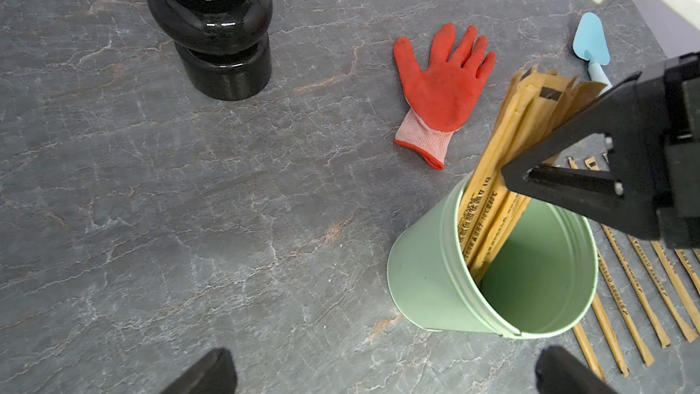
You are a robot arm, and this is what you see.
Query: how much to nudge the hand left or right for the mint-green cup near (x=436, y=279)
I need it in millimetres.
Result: Right by 38 millimetres
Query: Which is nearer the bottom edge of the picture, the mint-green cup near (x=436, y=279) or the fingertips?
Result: The fingertips
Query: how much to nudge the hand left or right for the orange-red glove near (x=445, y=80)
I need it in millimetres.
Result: Right by 88 millimetres
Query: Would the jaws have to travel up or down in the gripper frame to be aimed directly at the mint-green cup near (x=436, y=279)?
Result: Down
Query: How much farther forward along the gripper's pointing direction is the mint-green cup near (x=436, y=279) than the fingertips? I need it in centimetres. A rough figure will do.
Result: 10 centimetres
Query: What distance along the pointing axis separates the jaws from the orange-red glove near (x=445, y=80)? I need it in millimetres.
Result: 376 millimetres
